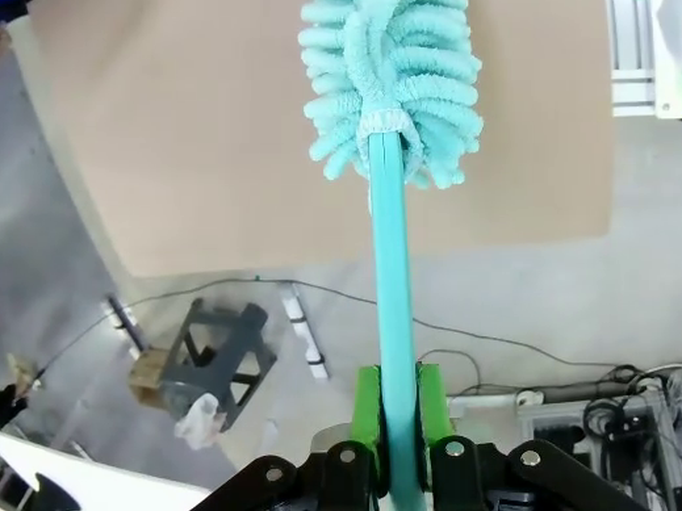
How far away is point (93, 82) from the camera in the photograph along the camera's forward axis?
464 mm

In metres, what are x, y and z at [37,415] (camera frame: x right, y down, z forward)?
(-2.449, 1.269, 3.129)

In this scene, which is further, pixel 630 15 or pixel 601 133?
pixel 630 15

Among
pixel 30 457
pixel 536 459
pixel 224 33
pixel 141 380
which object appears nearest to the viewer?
pixel 536 459

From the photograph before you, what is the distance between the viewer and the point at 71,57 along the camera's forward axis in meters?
0.452

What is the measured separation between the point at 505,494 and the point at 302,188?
41.7 centimetres

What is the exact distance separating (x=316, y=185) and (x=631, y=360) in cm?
163.1

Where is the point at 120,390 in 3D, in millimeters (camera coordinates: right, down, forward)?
(-1293, 781, 2502)

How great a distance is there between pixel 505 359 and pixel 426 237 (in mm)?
1372

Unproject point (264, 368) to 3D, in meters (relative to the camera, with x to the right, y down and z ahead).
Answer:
(-0.317, 0.464, 1.916)

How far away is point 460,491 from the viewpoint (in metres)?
0.086

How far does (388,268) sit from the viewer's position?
0.128 metres

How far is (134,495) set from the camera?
3.774 ft

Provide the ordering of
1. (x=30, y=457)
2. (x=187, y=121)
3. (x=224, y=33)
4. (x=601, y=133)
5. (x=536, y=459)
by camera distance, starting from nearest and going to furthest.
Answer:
1. (x=536, y=459)
2. (x=601, y=133)
3. (x=224, y=33)
4. (x=187, y=121)
5. (x=30, y=457)

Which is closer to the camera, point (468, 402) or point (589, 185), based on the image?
point (589, 185)

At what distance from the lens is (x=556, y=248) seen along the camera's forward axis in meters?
1.390

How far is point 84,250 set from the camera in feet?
6.278

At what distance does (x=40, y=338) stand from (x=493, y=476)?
304.1 cm

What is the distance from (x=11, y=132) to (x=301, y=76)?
6.134 feet

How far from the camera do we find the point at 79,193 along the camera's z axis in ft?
5.700

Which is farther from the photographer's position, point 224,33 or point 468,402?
point 468,402

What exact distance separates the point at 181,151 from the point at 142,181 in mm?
75

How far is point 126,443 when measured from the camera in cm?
289.4
